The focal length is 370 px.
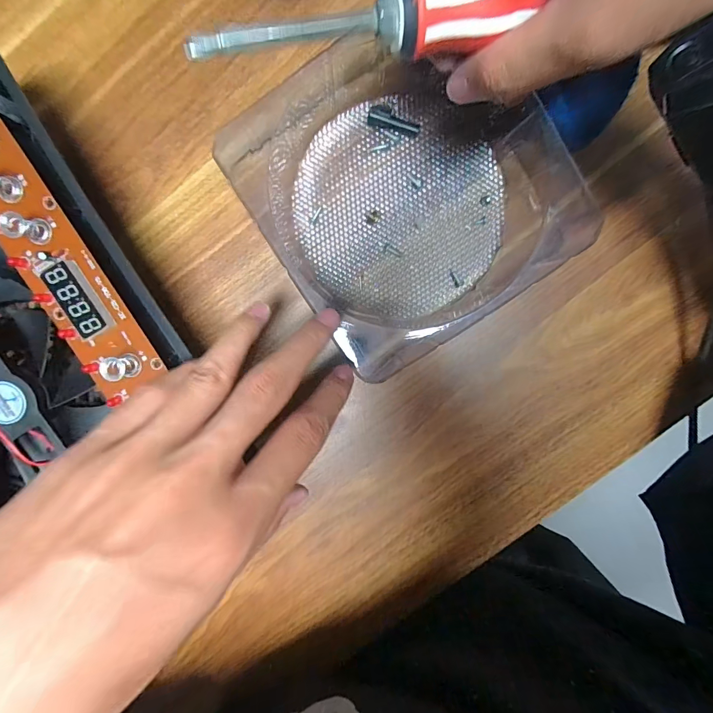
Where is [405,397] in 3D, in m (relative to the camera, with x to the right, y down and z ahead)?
(0.035, 0.029, 0.260)

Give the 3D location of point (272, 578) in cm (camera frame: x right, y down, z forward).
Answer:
(-6.3, 16.7, 27.7)

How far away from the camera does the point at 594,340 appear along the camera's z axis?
0.255 metres

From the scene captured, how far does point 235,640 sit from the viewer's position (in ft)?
0.927

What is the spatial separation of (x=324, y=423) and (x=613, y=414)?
220 mm

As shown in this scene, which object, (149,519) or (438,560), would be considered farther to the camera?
(438,560)

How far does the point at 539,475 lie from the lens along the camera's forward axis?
26.7cm

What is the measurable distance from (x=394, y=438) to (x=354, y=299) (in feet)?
0.336

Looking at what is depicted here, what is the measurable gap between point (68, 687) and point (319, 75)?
0.299 m

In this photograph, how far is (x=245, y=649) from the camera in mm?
283

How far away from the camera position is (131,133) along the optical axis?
0.237 m

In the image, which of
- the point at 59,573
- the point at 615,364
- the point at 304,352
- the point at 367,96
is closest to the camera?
the point at 59,573

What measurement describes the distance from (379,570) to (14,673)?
0.223 metres

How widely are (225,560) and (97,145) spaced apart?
264 millimetres

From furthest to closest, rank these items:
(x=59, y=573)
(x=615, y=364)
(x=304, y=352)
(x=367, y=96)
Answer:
(x=615, y=364) > (x=367, y=96) > (x=304, y=352) > (x=59, y=573)

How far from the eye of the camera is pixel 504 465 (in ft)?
0.873

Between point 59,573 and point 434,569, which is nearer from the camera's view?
point 59,573

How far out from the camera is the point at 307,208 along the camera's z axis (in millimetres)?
241

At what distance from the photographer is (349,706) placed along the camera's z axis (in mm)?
228

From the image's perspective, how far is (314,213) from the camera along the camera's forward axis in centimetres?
24.3

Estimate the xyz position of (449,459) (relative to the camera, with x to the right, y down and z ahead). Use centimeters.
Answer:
(6.7, 7.4, 26.6)

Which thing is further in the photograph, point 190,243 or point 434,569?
point 434,569

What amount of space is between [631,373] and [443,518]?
169 millimetres
